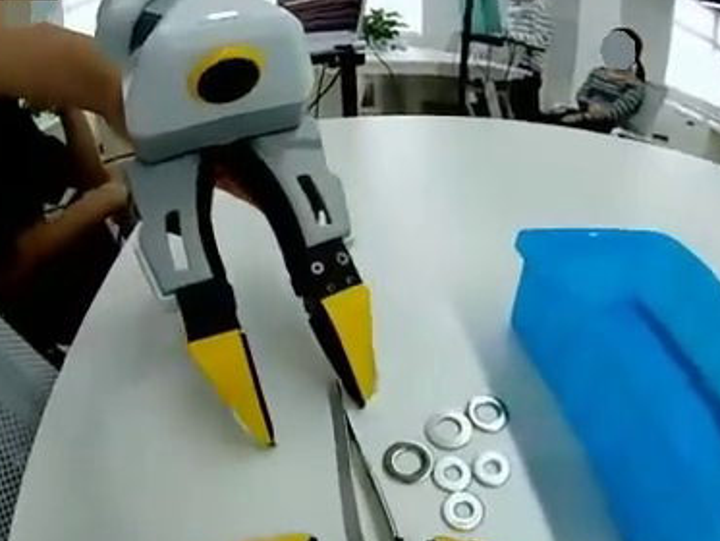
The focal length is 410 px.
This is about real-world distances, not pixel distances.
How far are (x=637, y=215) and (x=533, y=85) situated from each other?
2.09 meters

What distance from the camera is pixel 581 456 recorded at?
140mm

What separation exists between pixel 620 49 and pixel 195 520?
8.232 feet

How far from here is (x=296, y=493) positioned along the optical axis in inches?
5.28

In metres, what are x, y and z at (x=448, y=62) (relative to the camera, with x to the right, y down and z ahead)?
(0.428, -1.082, 1.863)

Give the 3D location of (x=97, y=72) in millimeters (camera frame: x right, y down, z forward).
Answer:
(-144, -119, 174)

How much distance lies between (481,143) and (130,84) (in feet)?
1.52

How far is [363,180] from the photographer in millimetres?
388

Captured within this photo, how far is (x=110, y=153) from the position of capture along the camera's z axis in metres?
3.23

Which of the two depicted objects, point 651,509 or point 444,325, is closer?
point 651,509

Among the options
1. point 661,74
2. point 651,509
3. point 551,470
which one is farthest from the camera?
point 661,74

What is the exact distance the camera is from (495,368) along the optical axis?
186mm

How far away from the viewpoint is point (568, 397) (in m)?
0.15

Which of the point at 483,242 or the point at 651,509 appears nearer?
the point at 651,509

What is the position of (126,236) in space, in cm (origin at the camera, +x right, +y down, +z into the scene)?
(-52.9, -10.1, 82.4)

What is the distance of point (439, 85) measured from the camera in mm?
2439

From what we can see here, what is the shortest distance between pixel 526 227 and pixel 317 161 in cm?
19.9

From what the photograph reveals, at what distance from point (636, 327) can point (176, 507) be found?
26.0 cm

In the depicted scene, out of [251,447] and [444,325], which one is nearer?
[251,447]

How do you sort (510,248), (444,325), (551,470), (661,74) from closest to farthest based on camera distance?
1. (551,470)
2. (444,325)
3. (510,248)
4. (661,74)

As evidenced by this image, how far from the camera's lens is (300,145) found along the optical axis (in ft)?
0.59

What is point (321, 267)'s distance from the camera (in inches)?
6.58

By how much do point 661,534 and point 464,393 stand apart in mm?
106
